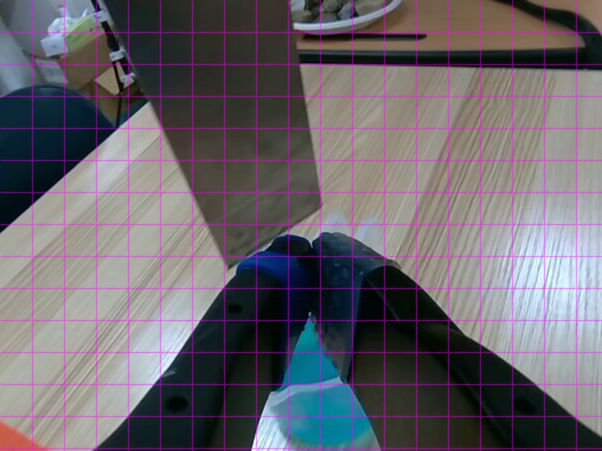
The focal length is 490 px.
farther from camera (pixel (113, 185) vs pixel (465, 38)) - pixel (465, 38)
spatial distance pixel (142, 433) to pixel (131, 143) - 567 mm
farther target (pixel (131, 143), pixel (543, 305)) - pixel (131, 143)
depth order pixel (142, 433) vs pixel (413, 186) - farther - pixel (413, 186)
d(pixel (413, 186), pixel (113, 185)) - 313 mm
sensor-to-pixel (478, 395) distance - 69 mm
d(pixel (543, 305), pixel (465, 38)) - 401 mm
